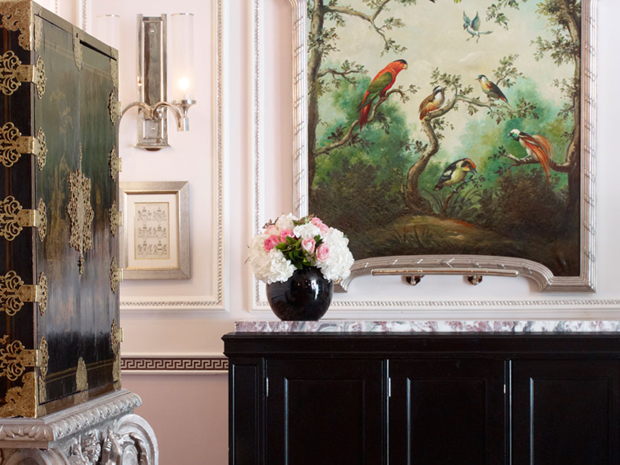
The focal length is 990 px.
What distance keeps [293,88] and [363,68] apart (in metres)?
0.39

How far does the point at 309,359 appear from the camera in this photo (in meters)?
4.48

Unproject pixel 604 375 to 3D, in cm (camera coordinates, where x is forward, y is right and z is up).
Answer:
(444, 130, -63)

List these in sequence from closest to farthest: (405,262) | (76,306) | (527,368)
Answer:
1. (76,306)
2. (527,368)
3. (405,262)

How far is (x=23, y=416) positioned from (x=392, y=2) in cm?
327

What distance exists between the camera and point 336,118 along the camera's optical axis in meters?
5.29

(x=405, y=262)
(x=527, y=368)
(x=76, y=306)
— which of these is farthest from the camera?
(x=405, y=262)

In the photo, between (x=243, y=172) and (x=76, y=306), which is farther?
(x=243, y=172)

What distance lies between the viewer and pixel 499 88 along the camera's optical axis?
5266mm

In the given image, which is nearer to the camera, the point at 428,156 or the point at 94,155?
the point at 94,155

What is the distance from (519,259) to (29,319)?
3.05 m

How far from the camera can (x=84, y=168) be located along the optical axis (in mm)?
3316

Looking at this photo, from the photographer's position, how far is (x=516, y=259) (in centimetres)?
523

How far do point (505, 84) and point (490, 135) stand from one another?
11.1 inches

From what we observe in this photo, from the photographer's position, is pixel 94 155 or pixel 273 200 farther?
pixel 273 200

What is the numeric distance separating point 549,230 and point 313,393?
162 centimetres

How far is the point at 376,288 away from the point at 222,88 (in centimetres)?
136

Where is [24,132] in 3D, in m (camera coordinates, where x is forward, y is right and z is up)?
(2.86, -0.83, 0.29)

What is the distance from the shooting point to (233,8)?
5405 millimetres

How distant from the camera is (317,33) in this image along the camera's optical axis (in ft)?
17.4

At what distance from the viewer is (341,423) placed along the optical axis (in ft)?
14.7

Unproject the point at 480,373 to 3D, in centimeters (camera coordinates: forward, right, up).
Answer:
(445, 76, -63)

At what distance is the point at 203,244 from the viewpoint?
17.6 feet
